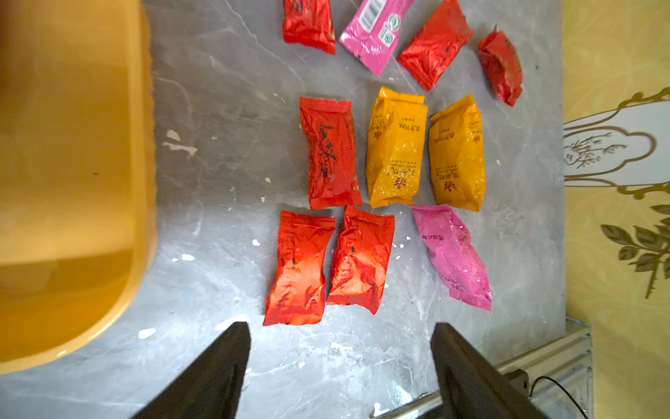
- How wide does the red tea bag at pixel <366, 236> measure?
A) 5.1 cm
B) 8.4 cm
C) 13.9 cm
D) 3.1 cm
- A
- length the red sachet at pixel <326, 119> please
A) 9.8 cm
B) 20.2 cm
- A
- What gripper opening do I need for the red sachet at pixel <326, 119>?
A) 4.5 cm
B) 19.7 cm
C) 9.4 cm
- A
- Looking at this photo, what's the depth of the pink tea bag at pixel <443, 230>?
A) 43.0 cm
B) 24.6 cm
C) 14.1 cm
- B
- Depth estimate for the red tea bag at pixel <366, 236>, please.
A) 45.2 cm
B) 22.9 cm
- B
